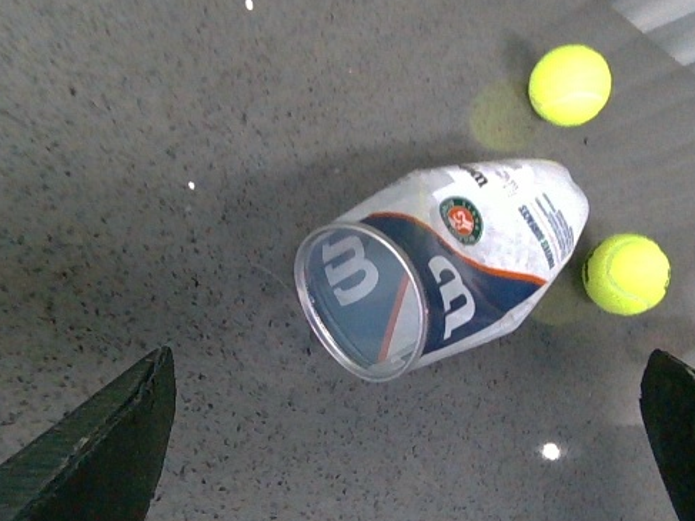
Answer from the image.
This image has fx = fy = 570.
Question: With respect to the gripper, is the can located on the left or on the right? Use a full sentence.
Answer: With respect to the fingers, the can is located on the right.

Question: How far left or right of the fingertips is the ball at (571, 80)? Use a full sentence.
Answer: The left/right displacement of the ball at (571, 80) relative to the tool tip is 17.2 cm to the right.

Question: Distance from the jaw tips to the ball at (571, 80) along the approach axis? Use a full sentence.
Answer: Moving straight along its axis, the tool tip reaches the level of the ball at (571, 80) after 39.3 cm.

Question: What's the camera depth reading for the can? Use a full sentence.
Answer: From the viewpoint of this photo, the can is 25.0 cm away.

